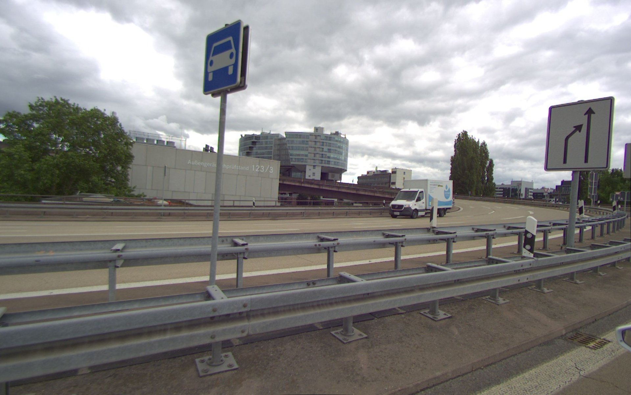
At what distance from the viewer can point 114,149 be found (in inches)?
1789

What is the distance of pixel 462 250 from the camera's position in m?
7.52

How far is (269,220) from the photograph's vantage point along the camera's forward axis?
1731 centimetres

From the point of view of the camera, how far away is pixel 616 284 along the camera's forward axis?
5780mm

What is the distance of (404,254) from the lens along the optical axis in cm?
697

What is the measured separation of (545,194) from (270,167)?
52112 millimetres

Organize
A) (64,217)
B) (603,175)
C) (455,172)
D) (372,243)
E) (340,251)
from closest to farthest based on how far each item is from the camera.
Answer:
1. (372,243)
2. (340,251)
3. (64,217)
4. (603,175)
5. (455,172)

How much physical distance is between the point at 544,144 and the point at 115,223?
602 inches

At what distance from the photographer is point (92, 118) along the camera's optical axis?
41.6 meters

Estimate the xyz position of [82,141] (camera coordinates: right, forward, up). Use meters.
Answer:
(-32.70, 45.03, 7.84)

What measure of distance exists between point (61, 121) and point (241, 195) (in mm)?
34696

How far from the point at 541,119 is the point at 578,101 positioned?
1003 millimetres

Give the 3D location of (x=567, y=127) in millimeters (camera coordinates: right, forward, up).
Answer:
(6154, 7984, 1723)

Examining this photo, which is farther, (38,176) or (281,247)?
(38,176)

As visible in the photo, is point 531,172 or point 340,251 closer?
point 531,172

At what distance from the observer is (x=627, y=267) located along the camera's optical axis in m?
7.35

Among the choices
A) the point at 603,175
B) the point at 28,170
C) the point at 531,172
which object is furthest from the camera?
the point at 603,175

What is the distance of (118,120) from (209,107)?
52.6 meters

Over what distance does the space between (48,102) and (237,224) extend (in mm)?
45171

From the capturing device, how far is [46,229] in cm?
1029

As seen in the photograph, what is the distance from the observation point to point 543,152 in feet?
27.4

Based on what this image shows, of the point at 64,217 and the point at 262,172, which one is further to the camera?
the point at 262,172

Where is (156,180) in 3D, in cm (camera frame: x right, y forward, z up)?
(-3186, 6401, 372)
